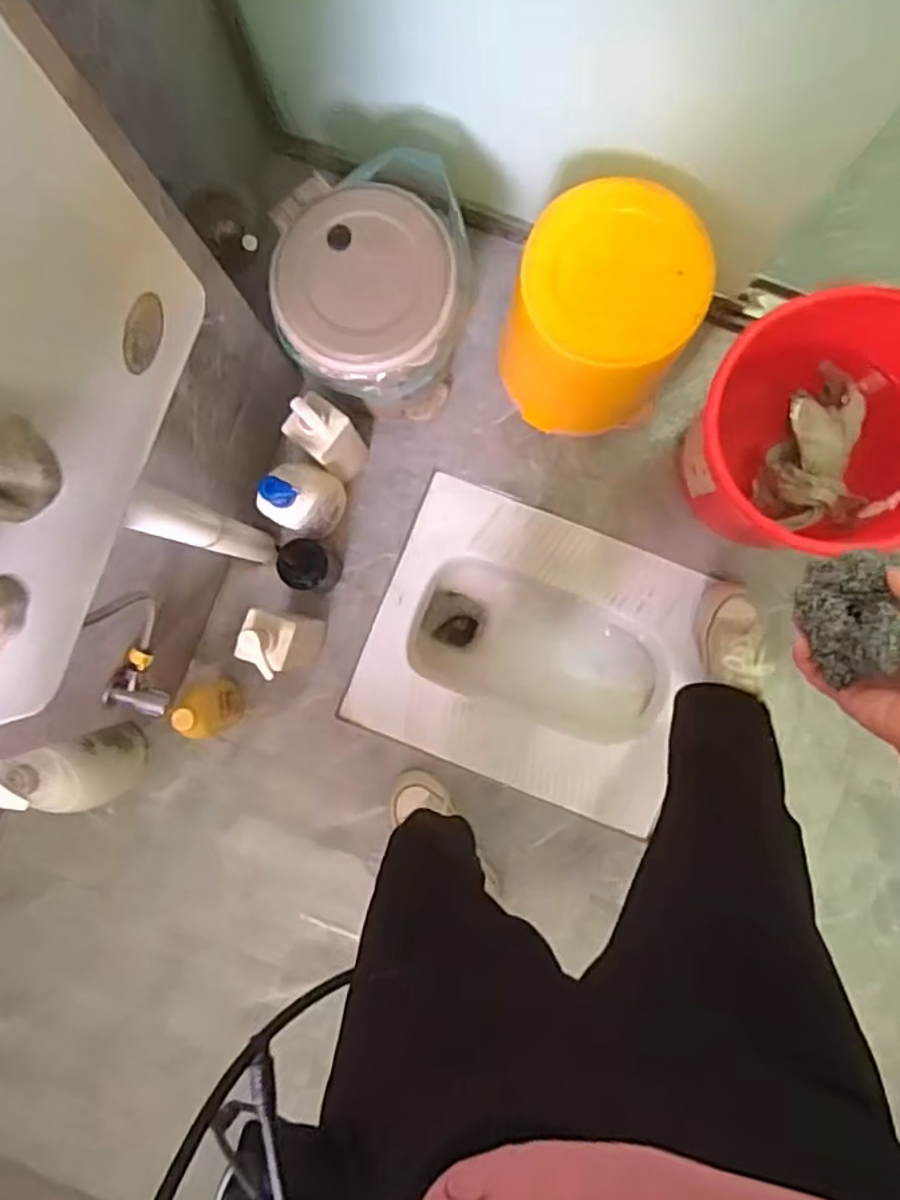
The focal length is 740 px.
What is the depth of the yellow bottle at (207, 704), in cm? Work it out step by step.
Opposite edges: (170, 710), (244, 710)
Actual size ≈ 10.7 cm
Size in pixels = 244 - 170 = 74 px
Distance from the camera = focal length * actual size / size in pixels = 740 * 10.7 / 74 = 107.0 cm
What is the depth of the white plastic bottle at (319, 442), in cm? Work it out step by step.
Opposite edges: (289, 404), (364, 465)
Actual size ≈ 13.4 cm
Size in pixels = sqrt((364 - 289)^2 + (465 - 404)^2) = 97 px
Distance from the camera = focal length * actual size / size in pixels = 740 * 13.4 / 97 = 102.2 cm
